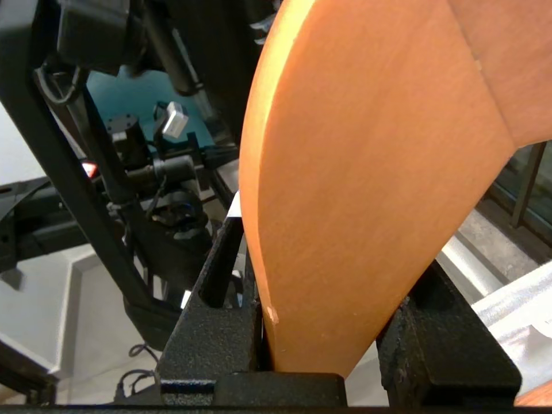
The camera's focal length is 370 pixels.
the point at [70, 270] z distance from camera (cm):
196.5
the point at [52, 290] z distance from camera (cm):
178.8
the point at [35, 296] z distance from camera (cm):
167.6
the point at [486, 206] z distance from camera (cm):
109.4
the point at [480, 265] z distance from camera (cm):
103.9
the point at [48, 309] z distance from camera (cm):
171.2
